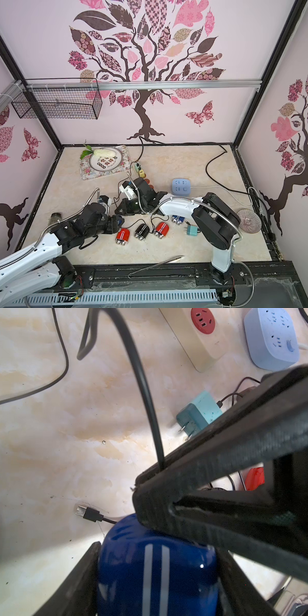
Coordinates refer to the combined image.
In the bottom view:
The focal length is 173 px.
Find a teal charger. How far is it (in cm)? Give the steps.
Location: (196, 414)
Endpoints: (181, 427), (214, 401)
Apparent size = √((214 − 181)² + (427 − 401)²) = 42 px
Actual size ≈ 5.0 cm
Distance = focal length × actual size ÷ apparent size = 173 × 5.0 ÷ 42 = 20.6 cm
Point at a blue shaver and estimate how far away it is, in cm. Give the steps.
Location: (155, 577)
Endpoints: (97, 564), (216, 564)
Apparent size = 216 − 97 = 119 px
Actual size ≈ 4.9 cm
Distance = focal length × actual size ÷ apparent size = 173 × 4.9 ÷ 119 = 7.1 cm
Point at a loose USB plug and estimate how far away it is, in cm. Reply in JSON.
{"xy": [87, 514], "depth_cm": 15.8}
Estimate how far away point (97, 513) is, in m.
0.162
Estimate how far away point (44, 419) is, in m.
0.159
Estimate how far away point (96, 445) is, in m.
0.174
